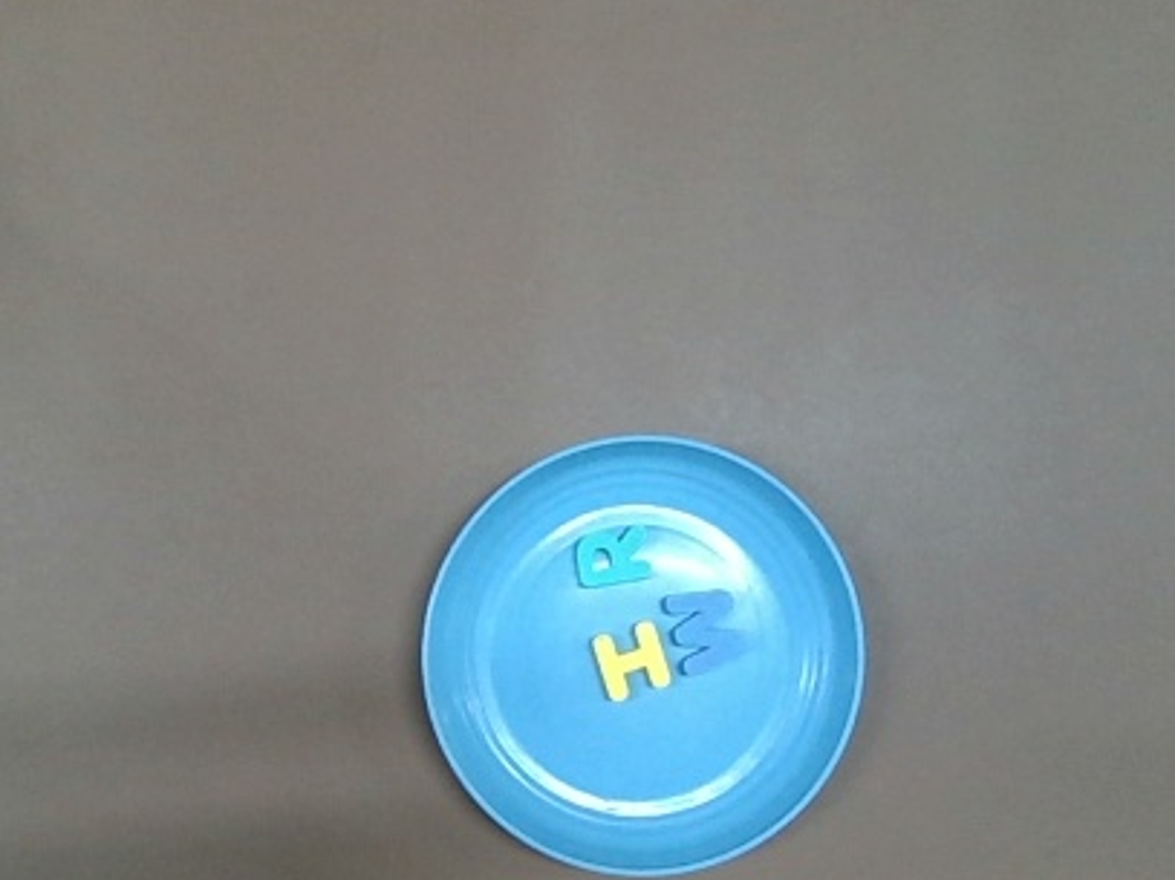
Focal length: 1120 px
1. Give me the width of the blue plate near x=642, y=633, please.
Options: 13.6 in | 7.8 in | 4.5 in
7.8 in
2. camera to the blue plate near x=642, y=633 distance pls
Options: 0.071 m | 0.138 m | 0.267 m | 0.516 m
0.516 m
